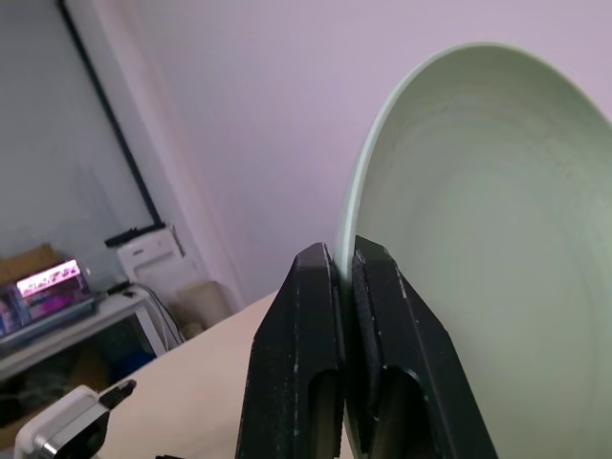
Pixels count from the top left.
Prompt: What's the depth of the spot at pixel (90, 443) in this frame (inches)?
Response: Roughly 9.7 inches

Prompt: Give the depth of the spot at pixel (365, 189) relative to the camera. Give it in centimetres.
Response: Roughly 10.8 centimetres

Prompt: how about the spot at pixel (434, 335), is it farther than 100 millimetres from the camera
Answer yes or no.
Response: No

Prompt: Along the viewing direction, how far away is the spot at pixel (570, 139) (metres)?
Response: Roughly 0.164 metres

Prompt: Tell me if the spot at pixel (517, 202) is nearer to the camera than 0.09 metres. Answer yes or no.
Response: No

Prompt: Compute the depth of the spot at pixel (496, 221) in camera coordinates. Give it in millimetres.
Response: Roughly 151 millimetres

